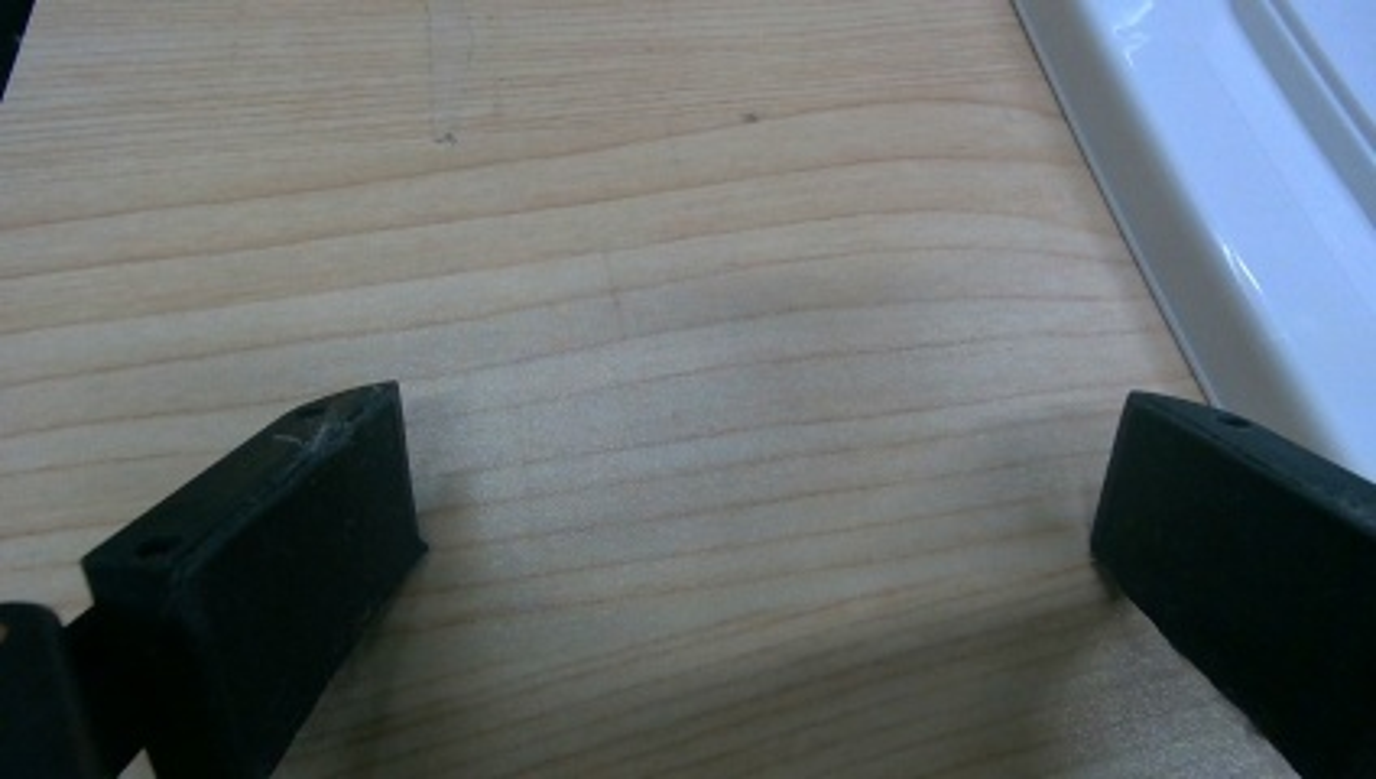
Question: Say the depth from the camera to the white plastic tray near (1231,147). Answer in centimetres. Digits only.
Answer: 11.4

